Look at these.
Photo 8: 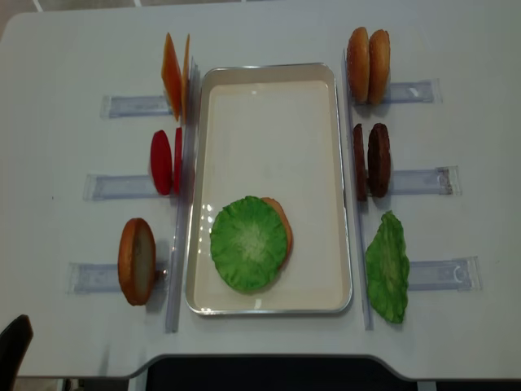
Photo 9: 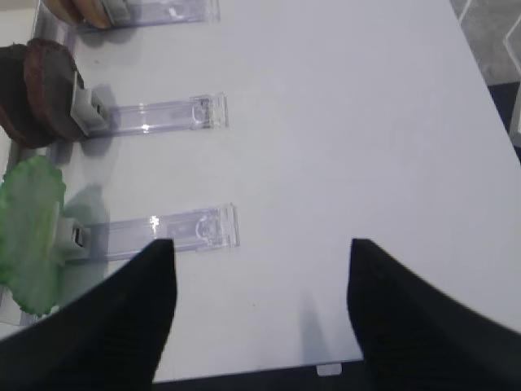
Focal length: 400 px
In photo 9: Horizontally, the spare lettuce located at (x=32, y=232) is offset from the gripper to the left.
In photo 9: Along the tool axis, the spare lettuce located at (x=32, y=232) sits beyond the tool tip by fourteen centimetres.
